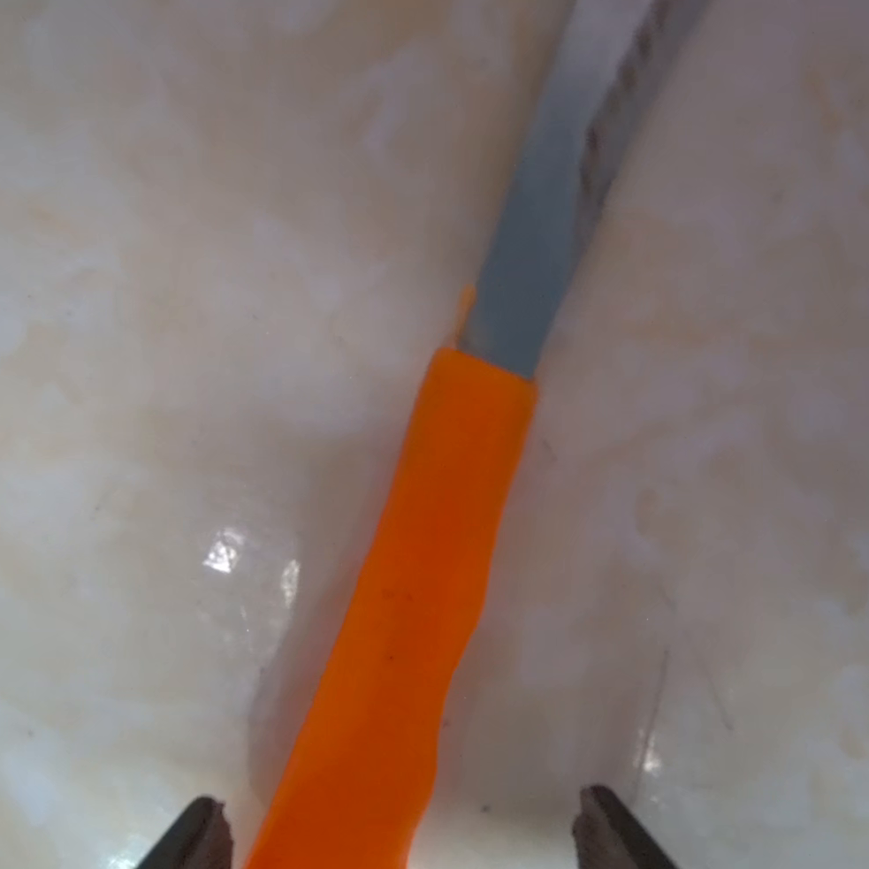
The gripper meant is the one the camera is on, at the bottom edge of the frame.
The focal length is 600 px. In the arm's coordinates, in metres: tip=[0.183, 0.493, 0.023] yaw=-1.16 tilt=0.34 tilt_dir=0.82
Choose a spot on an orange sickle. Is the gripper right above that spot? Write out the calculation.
Orange sickle: at (450, 482)
Spot straight below the gripper: (407, 833)
Offset right in the image ≈ 0.006 m
Offset up in the image ≈ 0.053 m
Image right, in the arm's axes = (cos(yaw), sin(yaw)) = (cos(-1.16), sin(-1.16)) = (0.399, -0.917)
Image up, in the arm's axes = (-sin(yaw), cos(yaw)) = (0.917, 0.399)
Move = offset right × image right + offset up × image up = 0.006 × (0.399, -0.917) + 0.053 × (0.917, 0.399) = (0.051, 0.016) m
New position = tip + move = (0.183, 0.493) + (0.051, 0.016) = (0.234, 0.509) m
Length of the move = √(0.051² + 0.016²) = 0.053 m
Lined up (within 0.02 m)? 0.053 ≥ 0.02, so no
